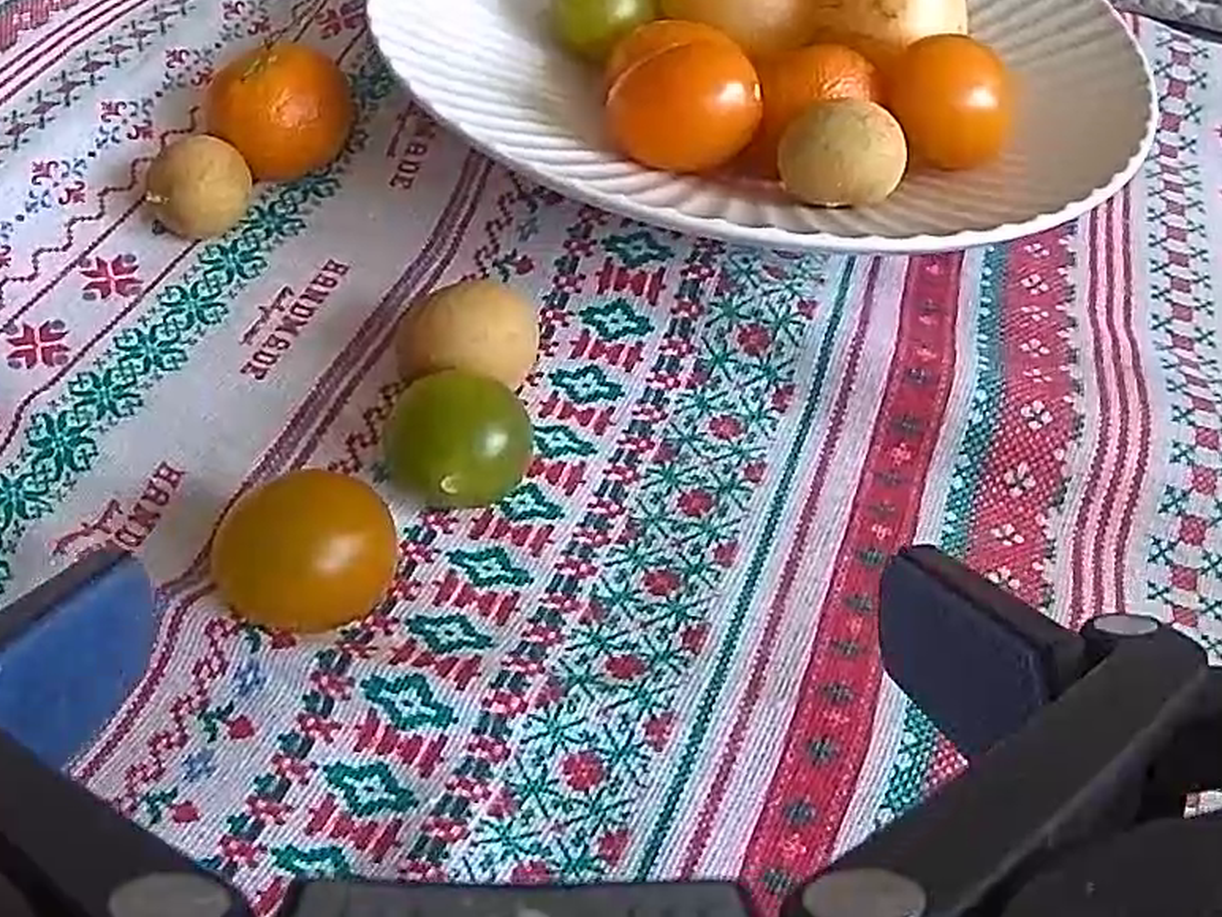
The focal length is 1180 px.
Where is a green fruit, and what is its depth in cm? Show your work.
Position in the image: (459, 437)
Endpoints: (390, 418), (530, 465)
Size in the image = √((530 - 390)² + (465 - 418)²) = 148 px
Actual size ≈ 2.8 cm
Depth = focal length × actual size / size in the image = 1180 × 2.8 / 148 = 22.3 cm
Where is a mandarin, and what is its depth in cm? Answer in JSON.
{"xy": [279, 108], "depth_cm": 28.8}
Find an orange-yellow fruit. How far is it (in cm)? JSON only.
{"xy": [304, 550], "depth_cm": 19.2}
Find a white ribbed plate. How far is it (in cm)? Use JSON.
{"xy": [459, 35], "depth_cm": 30.6}
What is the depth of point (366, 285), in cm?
27.6
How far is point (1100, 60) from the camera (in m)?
0.295
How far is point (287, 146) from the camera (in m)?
0.291
